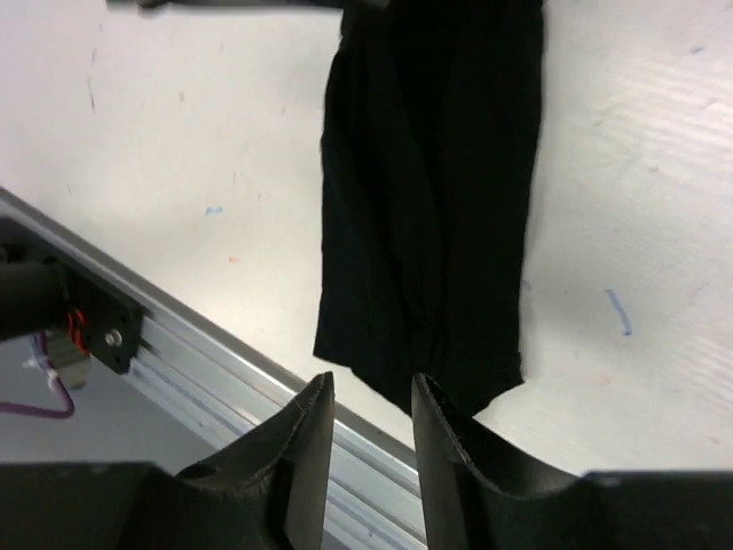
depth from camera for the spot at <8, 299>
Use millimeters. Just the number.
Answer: 344
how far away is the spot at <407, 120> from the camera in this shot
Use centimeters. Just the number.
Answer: 23.3
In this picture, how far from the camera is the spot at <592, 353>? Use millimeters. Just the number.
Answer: 231
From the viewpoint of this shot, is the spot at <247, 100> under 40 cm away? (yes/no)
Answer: yes
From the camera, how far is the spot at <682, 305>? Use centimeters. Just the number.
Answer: 20.7
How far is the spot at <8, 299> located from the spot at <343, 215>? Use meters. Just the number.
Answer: 0.280
